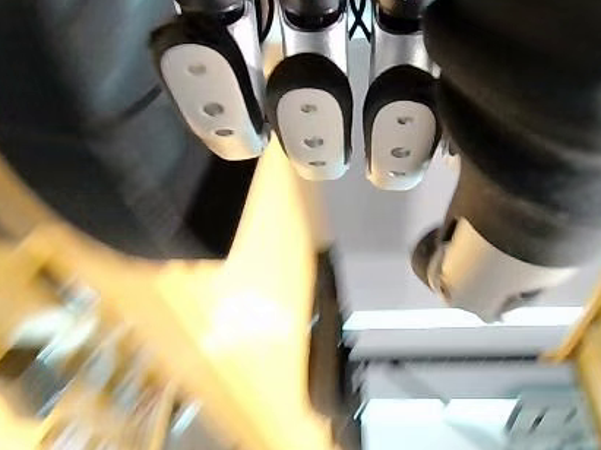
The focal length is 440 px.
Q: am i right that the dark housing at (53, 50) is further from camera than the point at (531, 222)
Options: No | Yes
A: Yes
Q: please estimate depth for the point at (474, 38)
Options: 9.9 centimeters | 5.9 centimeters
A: 5.9 centimeters
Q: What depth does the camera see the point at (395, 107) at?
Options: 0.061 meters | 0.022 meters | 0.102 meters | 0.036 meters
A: 0.102 meters
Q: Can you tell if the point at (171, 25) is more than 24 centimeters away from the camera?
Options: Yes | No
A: No
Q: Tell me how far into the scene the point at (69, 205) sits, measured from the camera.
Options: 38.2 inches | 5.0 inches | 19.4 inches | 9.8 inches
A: 9.8 inches
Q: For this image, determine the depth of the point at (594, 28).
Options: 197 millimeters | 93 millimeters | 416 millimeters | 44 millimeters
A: 44 millimeters
